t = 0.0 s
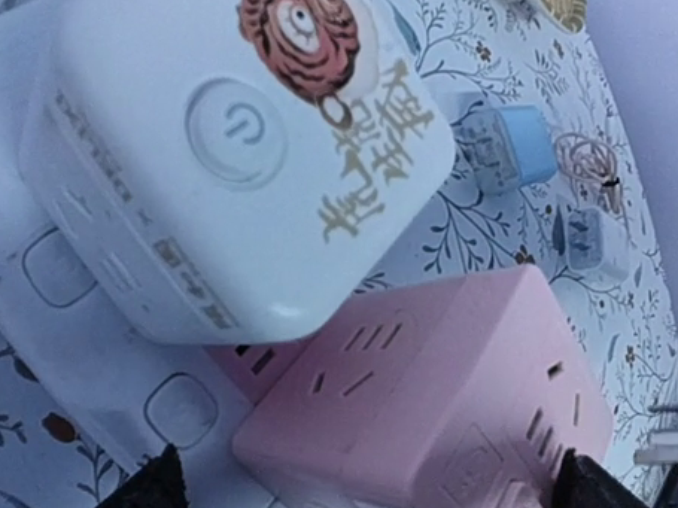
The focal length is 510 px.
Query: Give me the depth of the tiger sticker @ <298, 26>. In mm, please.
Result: 71 mm
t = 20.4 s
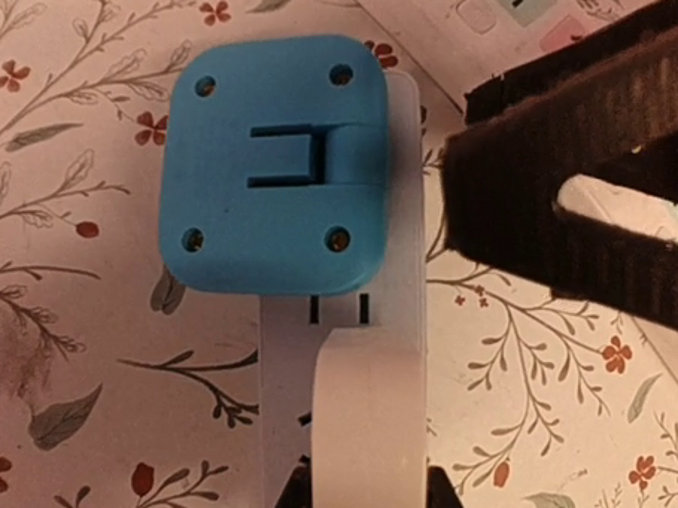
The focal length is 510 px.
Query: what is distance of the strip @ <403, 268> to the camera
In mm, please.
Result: 124 mm
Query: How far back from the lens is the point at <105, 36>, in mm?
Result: 168 mm
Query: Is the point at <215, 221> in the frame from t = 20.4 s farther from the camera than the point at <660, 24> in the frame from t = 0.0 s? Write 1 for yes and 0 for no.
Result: 0
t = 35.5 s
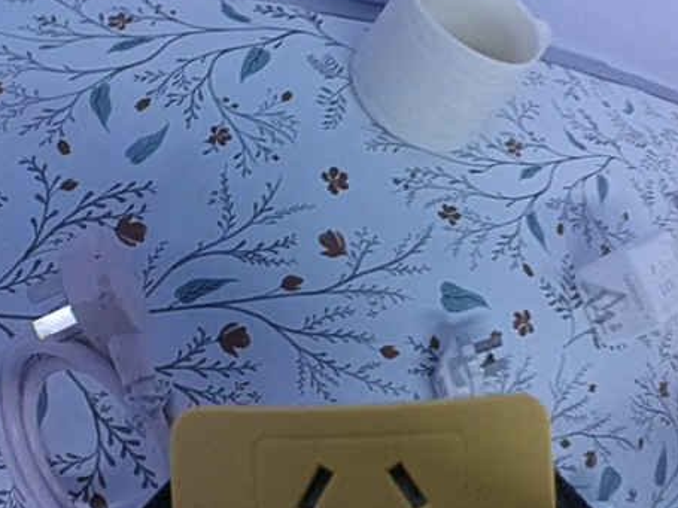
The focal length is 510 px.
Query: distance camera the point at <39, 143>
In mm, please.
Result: 238 mm
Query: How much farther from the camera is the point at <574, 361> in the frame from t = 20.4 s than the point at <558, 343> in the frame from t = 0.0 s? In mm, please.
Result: 97 mm
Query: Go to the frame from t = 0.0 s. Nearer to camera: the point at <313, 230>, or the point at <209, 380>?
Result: The point at <313, 230>
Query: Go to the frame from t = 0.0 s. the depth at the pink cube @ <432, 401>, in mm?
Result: 83 mm
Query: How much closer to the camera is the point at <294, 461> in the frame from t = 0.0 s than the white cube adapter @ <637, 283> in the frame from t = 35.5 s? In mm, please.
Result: 176 mm
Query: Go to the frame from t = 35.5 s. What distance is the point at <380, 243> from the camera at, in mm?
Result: 283 mm
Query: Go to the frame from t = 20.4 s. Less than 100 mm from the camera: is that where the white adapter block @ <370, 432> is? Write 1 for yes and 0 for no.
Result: 1
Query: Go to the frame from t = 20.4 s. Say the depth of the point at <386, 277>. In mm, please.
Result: 124 mm
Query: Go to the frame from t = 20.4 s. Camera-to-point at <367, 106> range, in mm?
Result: 114 mm
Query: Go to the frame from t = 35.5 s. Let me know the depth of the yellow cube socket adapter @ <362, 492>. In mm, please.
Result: 68 mm
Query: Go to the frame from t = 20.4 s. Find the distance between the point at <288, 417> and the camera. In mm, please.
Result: 125 mm
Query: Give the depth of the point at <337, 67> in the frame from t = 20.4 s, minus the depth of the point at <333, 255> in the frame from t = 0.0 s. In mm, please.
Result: 49 mm
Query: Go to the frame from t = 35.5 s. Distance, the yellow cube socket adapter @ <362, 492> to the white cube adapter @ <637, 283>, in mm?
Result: 268 mm
